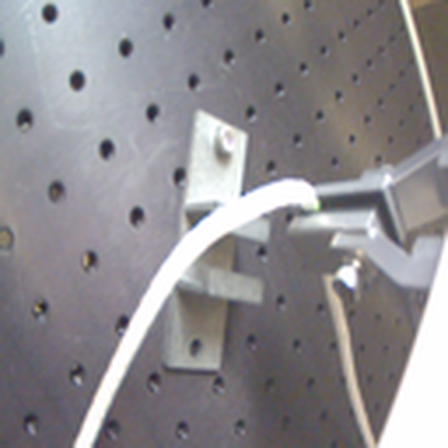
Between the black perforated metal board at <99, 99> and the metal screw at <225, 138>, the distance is 59 mm.
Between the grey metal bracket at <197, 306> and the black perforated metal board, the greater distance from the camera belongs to the grey metal bracket.
